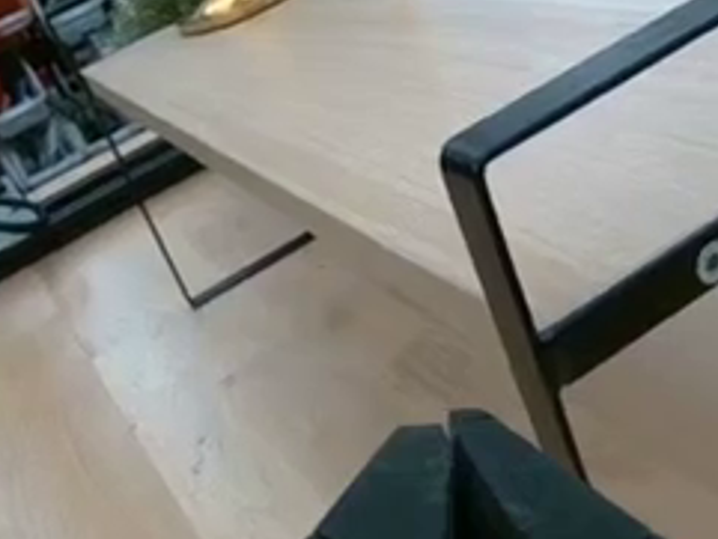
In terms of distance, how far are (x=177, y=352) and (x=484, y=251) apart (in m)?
0.399

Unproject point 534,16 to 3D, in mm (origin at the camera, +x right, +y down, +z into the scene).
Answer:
(51, -74, 284)

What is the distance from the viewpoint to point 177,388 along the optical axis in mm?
482

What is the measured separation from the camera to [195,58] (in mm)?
411

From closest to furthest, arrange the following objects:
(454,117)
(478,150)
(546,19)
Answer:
1. (478,150)
2. (454,117)
3. (546,19)

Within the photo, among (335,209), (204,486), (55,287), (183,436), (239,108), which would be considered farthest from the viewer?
(55,287)

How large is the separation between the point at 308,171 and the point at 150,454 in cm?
24.0

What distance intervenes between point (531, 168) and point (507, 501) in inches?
4.80

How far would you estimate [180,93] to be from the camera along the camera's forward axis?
366 mm

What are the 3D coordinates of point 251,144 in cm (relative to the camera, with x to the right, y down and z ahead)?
(-3.1, -3.6, 27.8)

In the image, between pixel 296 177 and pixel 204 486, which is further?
pixel 204 486

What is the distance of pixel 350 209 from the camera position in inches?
8.25

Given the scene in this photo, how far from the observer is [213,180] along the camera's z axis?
2.445ft

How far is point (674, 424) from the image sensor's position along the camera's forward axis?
1.087 feet

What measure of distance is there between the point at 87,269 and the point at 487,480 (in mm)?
623

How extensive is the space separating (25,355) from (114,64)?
208 millimetres

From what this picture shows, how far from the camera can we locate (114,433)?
1.523ft

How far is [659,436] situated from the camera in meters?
0.329

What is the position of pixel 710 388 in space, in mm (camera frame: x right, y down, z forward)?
(124, 42, 339)

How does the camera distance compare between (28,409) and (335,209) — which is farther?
(28,409)

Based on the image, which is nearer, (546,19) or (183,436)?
(546,19)

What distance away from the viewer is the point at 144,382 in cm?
49.7

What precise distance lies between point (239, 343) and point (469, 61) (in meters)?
0.265
